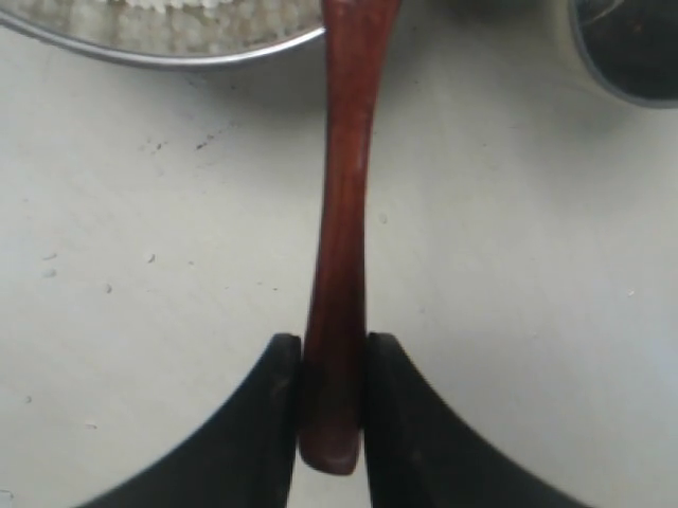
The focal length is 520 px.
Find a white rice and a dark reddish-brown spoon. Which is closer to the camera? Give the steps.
White rice: at (159, 26), depth ≈ 12.6 cm
Dark reddish-brown spoon: at (358, 25), depth ≈ 9.1 cm
Depths: 9.1 < 12.6
Closer: dark reddish-brown spoon
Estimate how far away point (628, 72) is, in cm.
12.6
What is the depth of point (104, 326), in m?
0.22
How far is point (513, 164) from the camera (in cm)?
21.5
